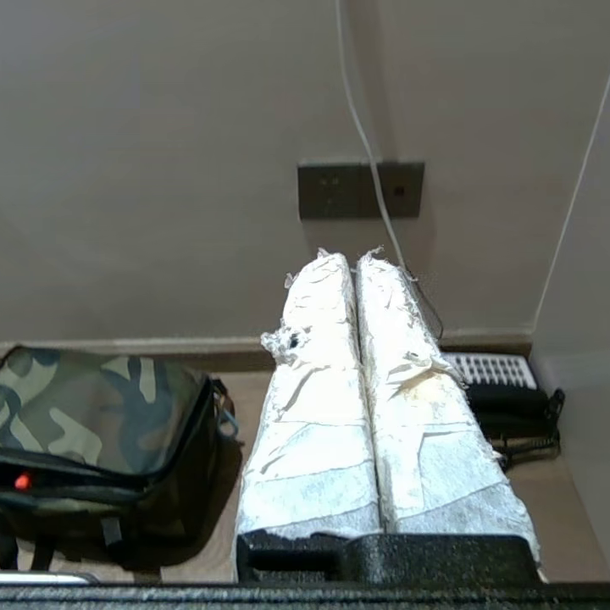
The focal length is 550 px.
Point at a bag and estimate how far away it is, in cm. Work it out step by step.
Pixel: (85, 435)
Endpoints: (76, 538), (92, 354)
Size in pixels = sqrt((92 - 76)**2 + (538 - 354)**2) = 185 px
Physical size ~ 24.9 cm
Depth = focal length * physical size / size in pixels = 550 * 24.9 / 185 = 74.0 cm
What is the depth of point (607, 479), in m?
0.745
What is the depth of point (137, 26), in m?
0.652
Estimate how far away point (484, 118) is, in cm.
72.7
